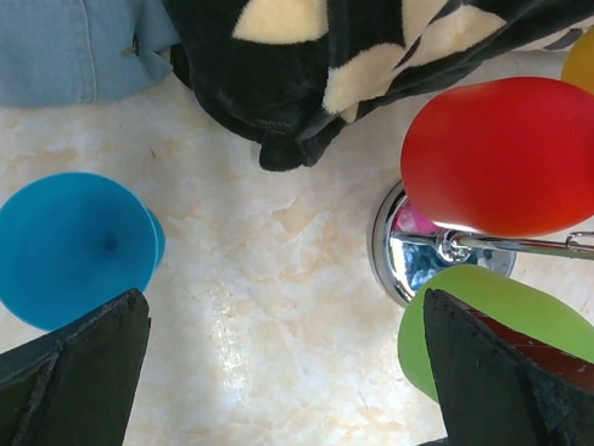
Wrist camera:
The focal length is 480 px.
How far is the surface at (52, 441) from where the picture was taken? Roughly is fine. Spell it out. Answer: Nine centimetres
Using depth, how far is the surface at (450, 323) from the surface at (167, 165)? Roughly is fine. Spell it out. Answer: Thirty-three centimetres
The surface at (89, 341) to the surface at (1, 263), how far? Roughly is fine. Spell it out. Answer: Seventeen centimetres
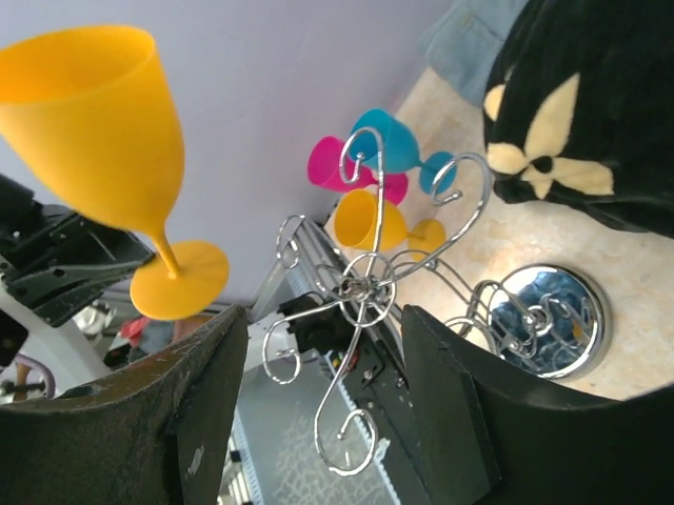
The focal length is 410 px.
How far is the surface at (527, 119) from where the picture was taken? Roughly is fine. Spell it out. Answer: Forty centimetres
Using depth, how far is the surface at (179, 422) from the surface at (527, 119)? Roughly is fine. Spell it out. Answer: Forty-two centimetres
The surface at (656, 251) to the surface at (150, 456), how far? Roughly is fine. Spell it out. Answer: Fifty-three centimetres
